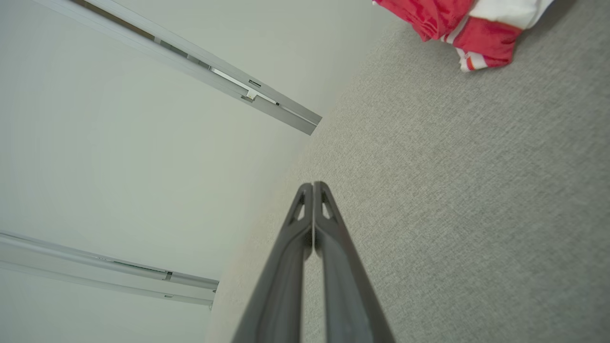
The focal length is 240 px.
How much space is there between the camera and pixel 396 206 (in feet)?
0.632

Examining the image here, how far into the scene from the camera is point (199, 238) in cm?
103.1

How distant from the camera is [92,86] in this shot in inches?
24.55

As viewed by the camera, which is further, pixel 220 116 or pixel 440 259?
pixel 220 116

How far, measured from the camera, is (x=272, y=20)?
0.592 metres

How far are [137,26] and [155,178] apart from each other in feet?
1.605

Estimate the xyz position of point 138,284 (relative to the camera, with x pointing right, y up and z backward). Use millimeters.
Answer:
(-780, -536, -1063)

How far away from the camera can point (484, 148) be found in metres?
0.151

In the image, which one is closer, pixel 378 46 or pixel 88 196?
pixel 378 46

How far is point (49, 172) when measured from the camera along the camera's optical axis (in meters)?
0.776

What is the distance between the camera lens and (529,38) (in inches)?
5.87

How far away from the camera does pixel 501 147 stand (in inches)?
5.61

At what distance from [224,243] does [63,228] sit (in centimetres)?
65.8

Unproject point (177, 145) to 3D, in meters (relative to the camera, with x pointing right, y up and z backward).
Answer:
(-0.419, 0.081, -0.761)

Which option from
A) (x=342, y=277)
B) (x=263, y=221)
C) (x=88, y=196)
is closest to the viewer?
(x=342, y=277)

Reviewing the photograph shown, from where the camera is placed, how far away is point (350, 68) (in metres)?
0.673

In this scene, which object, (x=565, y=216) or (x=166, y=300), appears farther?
(x=166, y=300)

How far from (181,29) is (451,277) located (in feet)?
2.416

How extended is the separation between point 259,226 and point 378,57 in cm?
38.2

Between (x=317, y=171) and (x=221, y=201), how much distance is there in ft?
2.267

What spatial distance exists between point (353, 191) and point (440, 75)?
0.133 meters

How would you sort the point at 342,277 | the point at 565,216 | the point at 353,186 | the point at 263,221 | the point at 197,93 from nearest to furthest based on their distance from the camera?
1. the point at 342,277
2. the point at 565,216
3. the point at 353,186
4. the point at 263,221
5. the point at 197,93

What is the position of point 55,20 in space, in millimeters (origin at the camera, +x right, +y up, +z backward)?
(-603, 359, -519)
